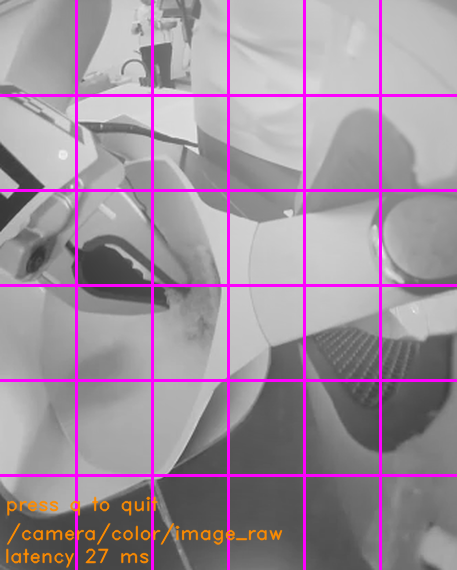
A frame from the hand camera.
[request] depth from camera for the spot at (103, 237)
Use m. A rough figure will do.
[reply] 0.12 meters
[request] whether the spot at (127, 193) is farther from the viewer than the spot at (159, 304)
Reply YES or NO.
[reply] NO
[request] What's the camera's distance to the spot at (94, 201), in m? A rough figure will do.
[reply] 0.10 meters
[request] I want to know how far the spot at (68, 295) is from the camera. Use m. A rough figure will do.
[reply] 0.12 meters
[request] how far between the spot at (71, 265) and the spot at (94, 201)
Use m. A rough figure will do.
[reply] 0.05 meters
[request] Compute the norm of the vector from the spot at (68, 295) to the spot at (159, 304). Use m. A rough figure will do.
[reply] 0.08 meters
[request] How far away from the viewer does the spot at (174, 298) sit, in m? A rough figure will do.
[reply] 0.18 meters
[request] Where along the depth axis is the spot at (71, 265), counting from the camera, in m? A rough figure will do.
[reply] 0.12 meters
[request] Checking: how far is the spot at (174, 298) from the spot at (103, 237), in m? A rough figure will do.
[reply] 0.08 meters
